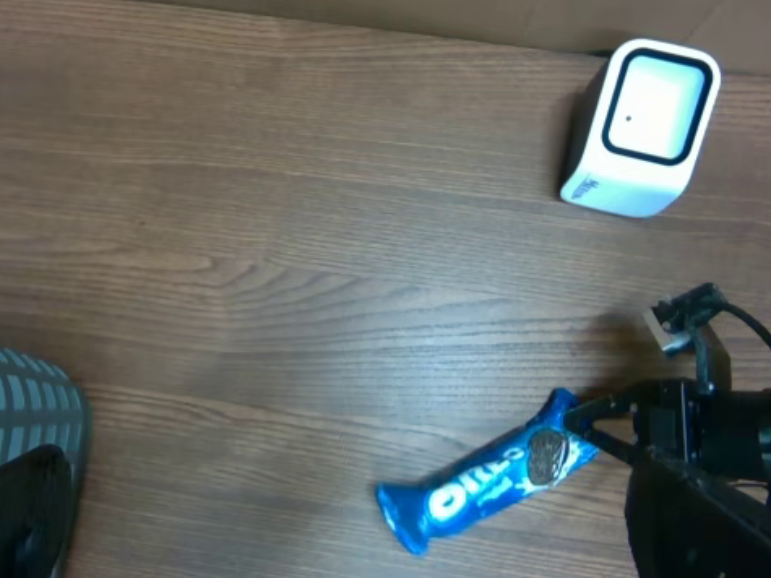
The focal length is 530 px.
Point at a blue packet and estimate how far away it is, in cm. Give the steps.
Location: (525, 461)
Opposite edges: (390, 526), (567, 430)
Span in pixels = √((567 - 390)² + (526 - 430)²) = 201 px
Real span ≈ 16.2 cm
Depth = focal length · real span / span in pixels = 530 · 16.2 / 201 = 42.7 cm
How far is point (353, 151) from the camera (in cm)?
49.4
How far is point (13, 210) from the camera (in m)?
0.48
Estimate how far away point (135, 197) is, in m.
0.48
